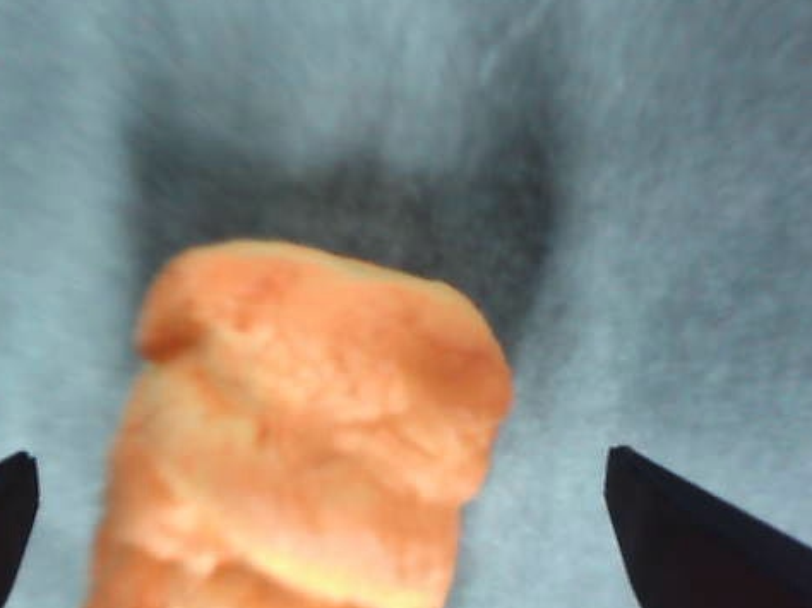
Reaching the bread at pixel (298, 463) means the fingers travel 4 mm to the left, 11 mm up and 13 mm back.
